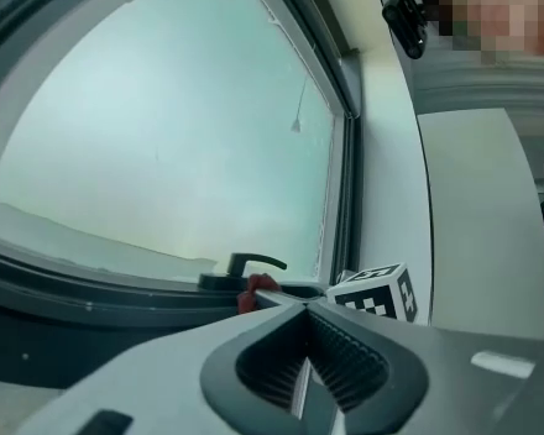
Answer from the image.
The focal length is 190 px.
between the cloth at (x=254, y=289) and the surface at (x=345, y=268) which is further from camera -> the surface at (x=345, y=268)
Are the camera and the surface at (x=403, y=146) separated by more than 100 cm? -> no
Depth of the surface at (x=151, y=336) from the viewer? -> Roughly 16.3 cm from the viewpoint.
How far into the scene is the surface at (x=361, y=124), counting from the camera? -> Looks like 75.3 cm.
If you measured from the camera, would the surface at (x=127, y=249) or the surface at (x=359, y=208) be closer? -> Going with the surface at (x=127, y=249).
Check whether the distance from the camera to the surface at (x=456, y=208) is below 20 cm. -> no
